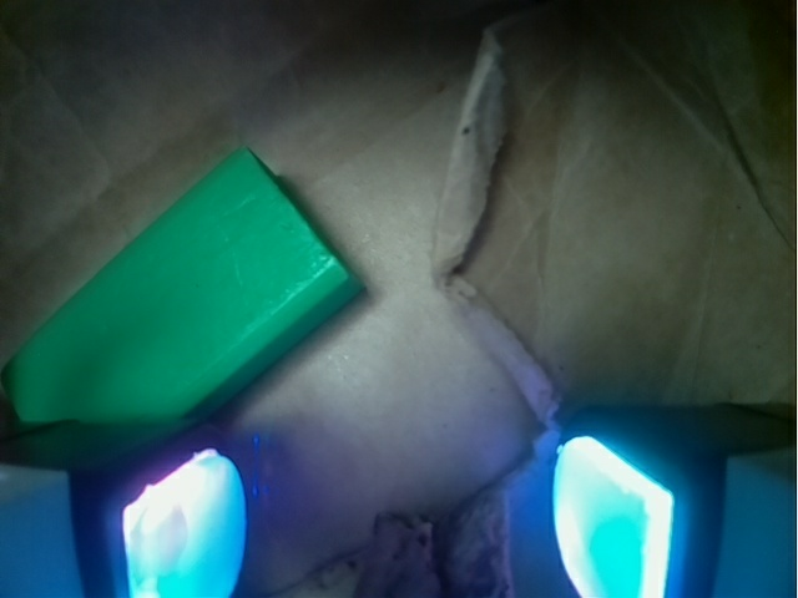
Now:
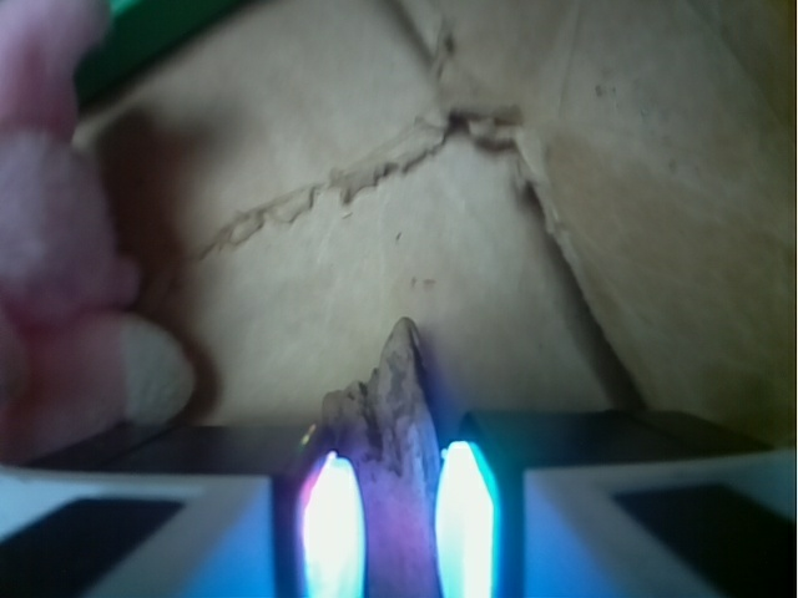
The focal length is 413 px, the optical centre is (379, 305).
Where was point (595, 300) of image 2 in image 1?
moved
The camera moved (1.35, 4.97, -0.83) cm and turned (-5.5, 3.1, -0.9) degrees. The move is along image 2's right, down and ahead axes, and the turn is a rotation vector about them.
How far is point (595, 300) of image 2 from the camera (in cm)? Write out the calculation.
Match in image 1: it moved, so can't triangulate
Depth ≈ 6.7 cm
